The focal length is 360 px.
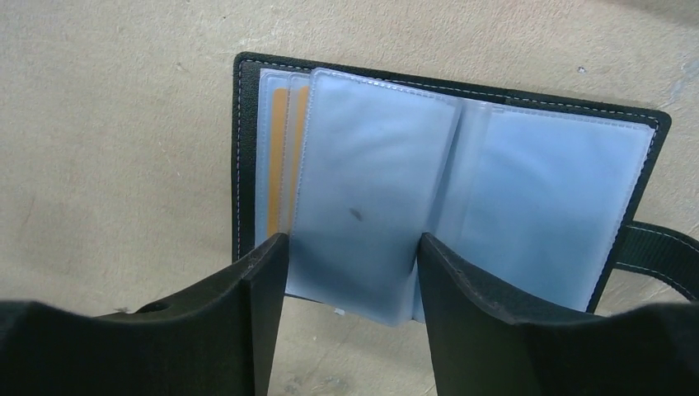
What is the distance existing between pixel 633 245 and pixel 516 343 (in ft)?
0.398

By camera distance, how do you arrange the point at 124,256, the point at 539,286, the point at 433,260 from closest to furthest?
the point at 433,260, the point at 539,286, the point at 124,256

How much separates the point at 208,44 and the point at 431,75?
87 millimetres

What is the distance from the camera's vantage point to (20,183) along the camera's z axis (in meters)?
0.167

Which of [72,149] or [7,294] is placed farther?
[7,294]

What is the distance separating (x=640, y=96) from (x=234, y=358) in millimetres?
156

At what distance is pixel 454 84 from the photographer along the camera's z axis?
0.431ft

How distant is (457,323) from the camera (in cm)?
9.0

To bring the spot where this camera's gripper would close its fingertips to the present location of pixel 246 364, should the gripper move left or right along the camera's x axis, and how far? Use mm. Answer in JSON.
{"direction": "left", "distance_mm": 26}

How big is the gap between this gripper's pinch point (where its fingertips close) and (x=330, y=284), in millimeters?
21

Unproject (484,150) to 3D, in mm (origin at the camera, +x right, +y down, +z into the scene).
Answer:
(47, -20, 131)

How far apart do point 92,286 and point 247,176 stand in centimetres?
11.0

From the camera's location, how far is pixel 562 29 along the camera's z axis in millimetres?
123

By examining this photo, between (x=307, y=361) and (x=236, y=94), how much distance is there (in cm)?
13.2

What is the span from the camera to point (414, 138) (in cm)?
13.0

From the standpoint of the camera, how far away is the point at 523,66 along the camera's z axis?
128 mm

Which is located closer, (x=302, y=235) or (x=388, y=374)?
(x=302, y=235)

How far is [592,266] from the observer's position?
138 millimetres

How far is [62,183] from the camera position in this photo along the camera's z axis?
165 mm

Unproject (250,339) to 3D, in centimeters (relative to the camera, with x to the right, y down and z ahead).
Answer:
(-2.8, 3.5, 9.3)

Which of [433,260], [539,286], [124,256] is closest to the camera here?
[433,260]

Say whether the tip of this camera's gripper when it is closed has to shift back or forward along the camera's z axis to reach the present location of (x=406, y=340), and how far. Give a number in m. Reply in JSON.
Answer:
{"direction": "forward", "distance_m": 0.022}

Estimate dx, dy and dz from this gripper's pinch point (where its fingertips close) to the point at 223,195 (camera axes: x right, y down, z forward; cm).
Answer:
(-5.7, -1.9, 0.8)

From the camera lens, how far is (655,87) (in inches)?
4.94

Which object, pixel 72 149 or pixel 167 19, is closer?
pixel 167 19

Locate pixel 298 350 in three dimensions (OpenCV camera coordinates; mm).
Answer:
(-29, 74, 180)

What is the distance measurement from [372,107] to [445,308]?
7.2 cm
